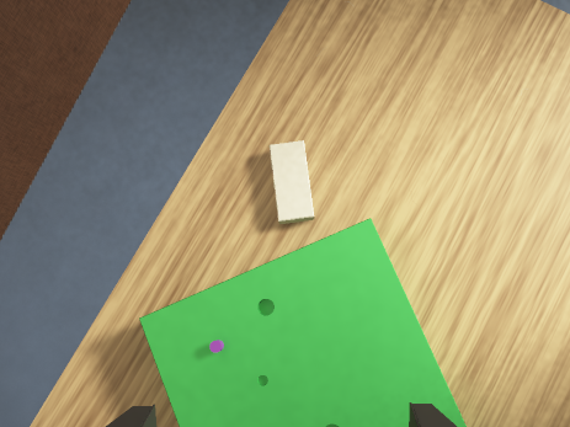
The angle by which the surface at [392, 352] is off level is 0°.
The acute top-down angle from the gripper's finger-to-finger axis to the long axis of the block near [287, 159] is 83°.
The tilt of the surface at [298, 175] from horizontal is 0°.
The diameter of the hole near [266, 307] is 1 centimetre.
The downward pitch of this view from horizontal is 79°.
